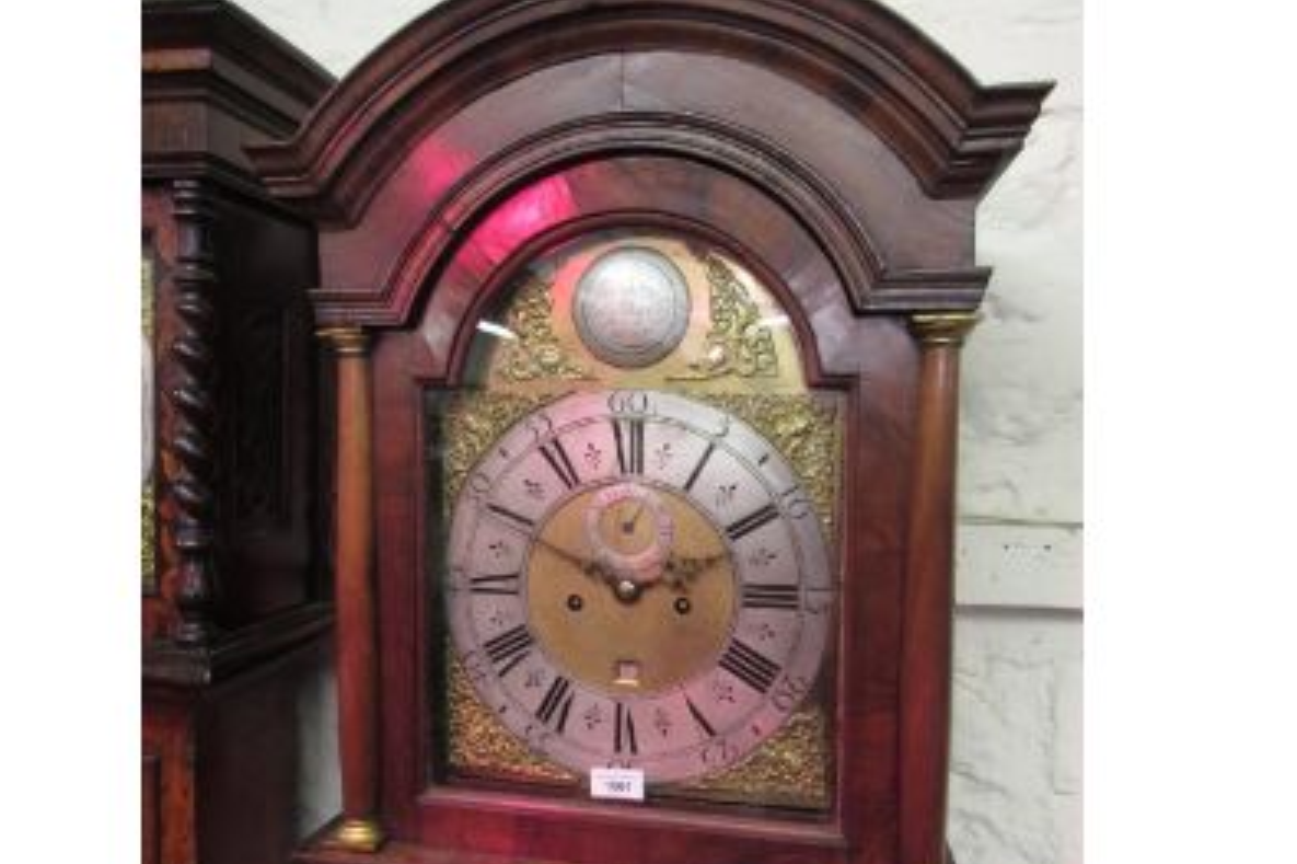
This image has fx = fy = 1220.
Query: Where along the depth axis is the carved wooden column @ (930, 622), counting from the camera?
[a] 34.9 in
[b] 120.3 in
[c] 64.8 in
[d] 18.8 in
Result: a
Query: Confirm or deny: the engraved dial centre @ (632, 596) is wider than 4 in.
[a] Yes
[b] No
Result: a
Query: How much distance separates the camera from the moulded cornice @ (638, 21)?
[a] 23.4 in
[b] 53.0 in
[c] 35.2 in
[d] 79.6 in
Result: c
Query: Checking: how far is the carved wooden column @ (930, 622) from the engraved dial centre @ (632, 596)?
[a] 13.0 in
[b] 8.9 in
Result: b
